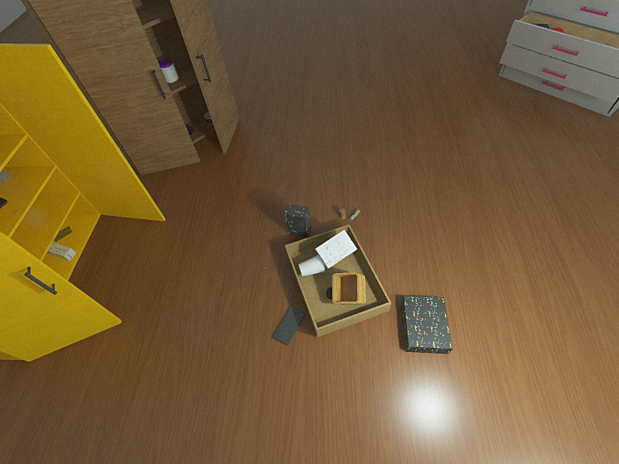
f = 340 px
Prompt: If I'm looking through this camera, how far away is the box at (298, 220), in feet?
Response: 4.9 feet

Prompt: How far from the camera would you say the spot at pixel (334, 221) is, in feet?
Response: 5.3 feet

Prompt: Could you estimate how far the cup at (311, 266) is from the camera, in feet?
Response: 4.6 feet

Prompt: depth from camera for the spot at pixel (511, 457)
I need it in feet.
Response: 3.4 feet

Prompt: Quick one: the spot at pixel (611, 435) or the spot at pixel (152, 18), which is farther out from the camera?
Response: the spot at pixel (152, 18)

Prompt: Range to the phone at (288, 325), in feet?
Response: 4.4 feet

